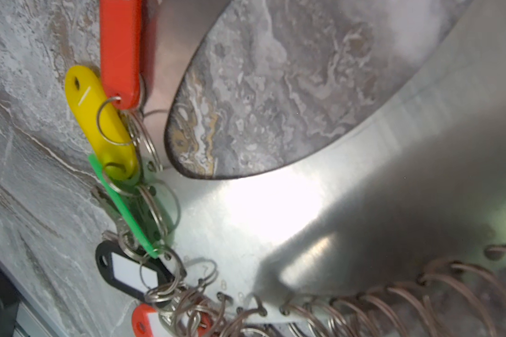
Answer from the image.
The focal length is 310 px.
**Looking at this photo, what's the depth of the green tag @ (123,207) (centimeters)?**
In this image, the depth of the green tag @ (123,207) is roughly 12 cm.

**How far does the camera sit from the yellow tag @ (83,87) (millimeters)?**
The yellow tag @ (83,87) sits 127 mm from the camera.

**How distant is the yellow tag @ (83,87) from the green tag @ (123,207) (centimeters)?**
The 3D distance between the green tag @ (123,207) and the yellow tag @ (83,87) comes to 5 cm.

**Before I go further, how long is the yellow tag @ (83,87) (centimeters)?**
At its longest, the yellow tag @ (83,87) measures roughly 5 cm.

